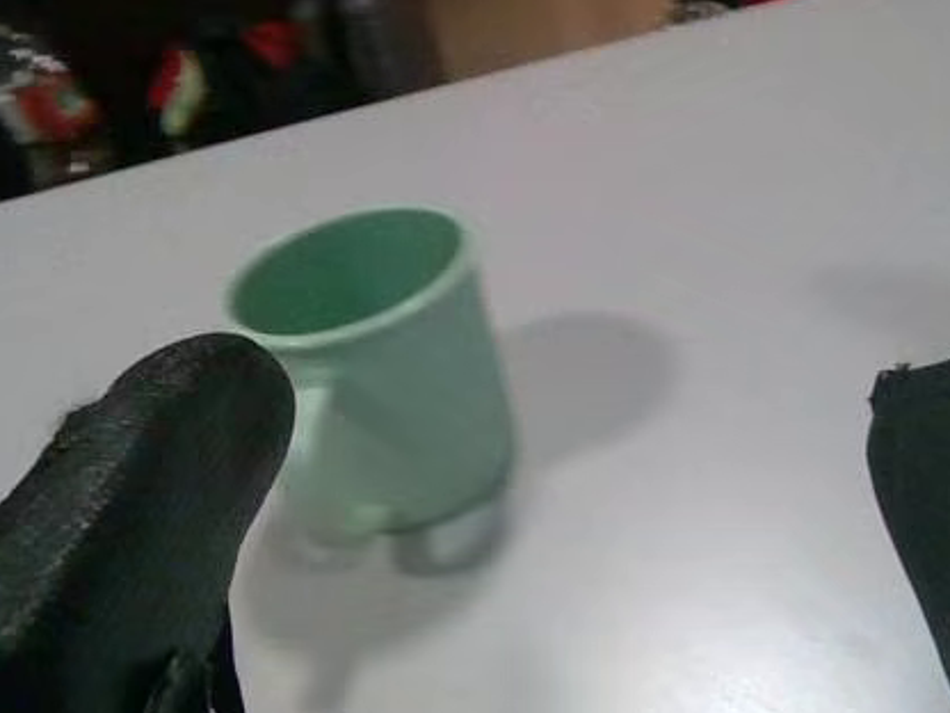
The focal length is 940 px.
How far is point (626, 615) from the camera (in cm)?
25.8
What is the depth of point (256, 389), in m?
0.094
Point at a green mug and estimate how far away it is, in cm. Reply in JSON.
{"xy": [380, 364], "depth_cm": 26.6}
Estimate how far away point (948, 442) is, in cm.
8.6
